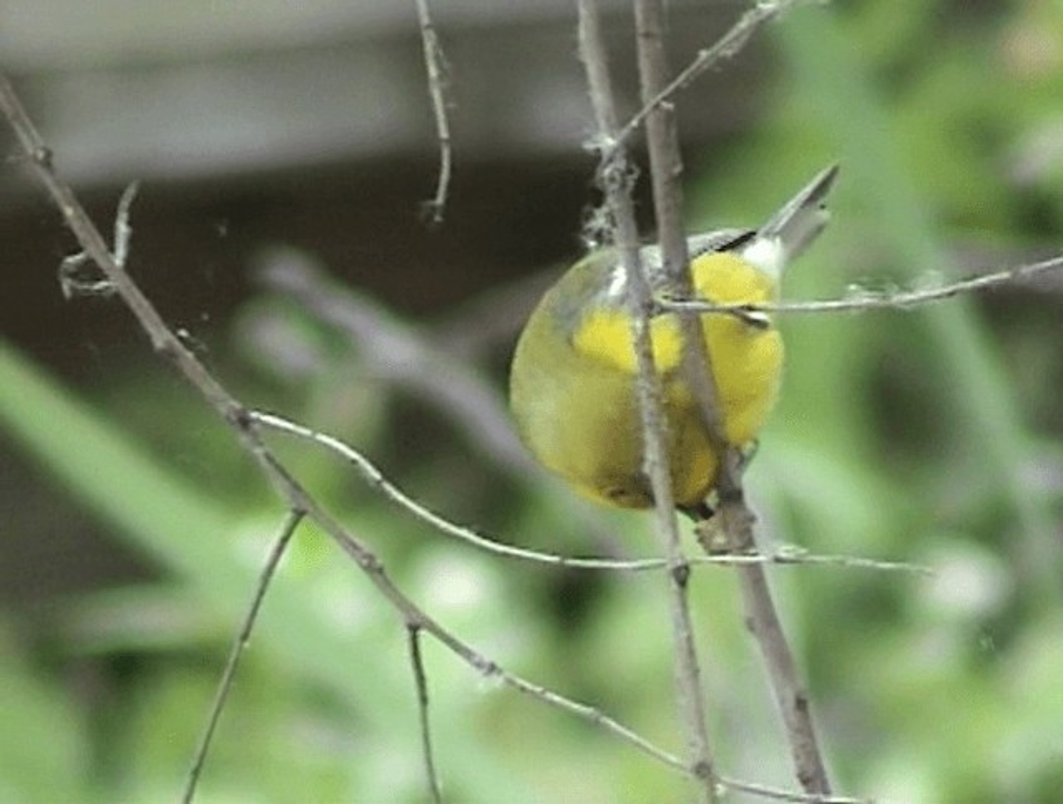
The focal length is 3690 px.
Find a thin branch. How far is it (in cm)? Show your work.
Location: (542, 555)
Opposite edges: (248, 416), (930, 570)
Span in pixels = √((930 − 248)² + (570 − 416)²) = 699 px
True span ≈ 13.5 cm
Distance = focal length × true span ÷ span in pixels = 3690 × 13.5 ÷ 699 = 71.3 cm
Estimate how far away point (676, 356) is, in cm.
76.0
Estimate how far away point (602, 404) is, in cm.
76.1
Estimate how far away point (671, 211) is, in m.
0.701
